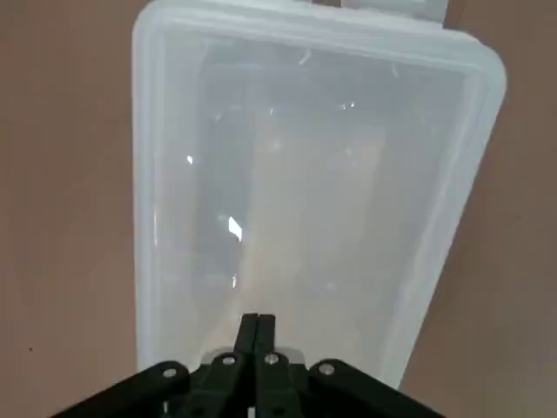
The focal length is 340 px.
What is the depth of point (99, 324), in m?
0.340
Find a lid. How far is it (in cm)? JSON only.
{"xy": [310, 138], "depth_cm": 25.4}
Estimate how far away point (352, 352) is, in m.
0.309
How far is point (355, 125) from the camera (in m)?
0.248
